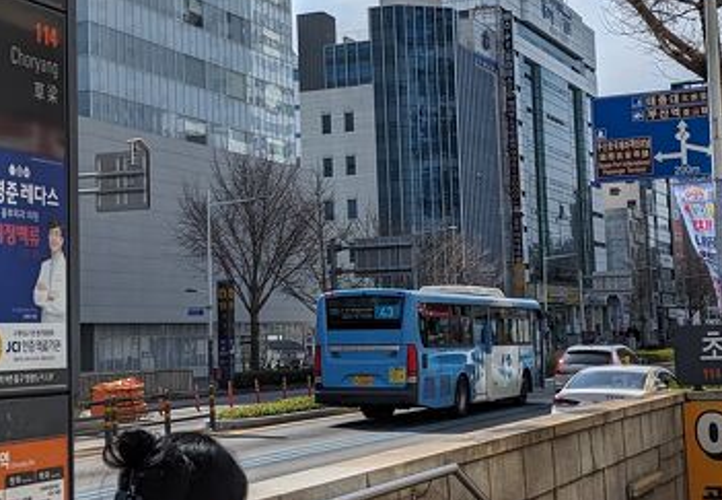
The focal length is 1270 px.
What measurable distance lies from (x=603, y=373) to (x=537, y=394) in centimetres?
1865

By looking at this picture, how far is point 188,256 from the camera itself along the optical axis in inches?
2579

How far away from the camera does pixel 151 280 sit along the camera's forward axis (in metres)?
65.1

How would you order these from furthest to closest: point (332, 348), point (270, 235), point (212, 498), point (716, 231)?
point (270, 235) > point (332, 348) > point (716, 231) > point (212, 498)

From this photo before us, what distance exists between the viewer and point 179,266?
67.4 m

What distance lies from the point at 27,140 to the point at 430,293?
24.3 m

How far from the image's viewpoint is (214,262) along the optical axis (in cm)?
6270

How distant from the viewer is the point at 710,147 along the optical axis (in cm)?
1829

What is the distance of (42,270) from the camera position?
522 cm

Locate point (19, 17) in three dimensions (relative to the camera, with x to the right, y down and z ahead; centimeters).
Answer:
(-139, -95, 512)

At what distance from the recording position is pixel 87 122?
61.5 meters

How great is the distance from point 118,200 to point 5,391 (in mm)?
27274

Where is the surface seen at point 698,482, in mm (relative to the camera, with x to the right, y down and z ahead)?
(4491, 3085, 17144)

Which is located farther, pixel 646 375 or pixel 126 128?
pixel 126 128

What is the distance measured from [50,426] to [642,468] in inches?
440

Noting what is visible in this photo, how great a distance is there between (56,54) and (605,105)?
1439cm

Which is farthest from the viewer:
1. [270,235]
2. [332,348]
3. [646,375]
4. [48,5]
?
[270,235]

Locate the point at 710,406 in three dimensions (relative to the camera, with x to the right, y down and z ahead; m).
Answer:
(4.70, 2.09, 17.24)

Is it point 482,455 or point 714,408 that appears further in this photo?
point 714,408

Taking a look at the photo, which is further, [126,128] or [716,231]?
[126,128]

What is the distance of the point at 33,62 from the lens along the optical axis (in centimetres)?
520

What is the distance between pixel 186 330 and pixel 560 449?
2259 inches

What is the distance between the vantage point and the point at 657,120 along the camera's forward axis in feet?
62.5
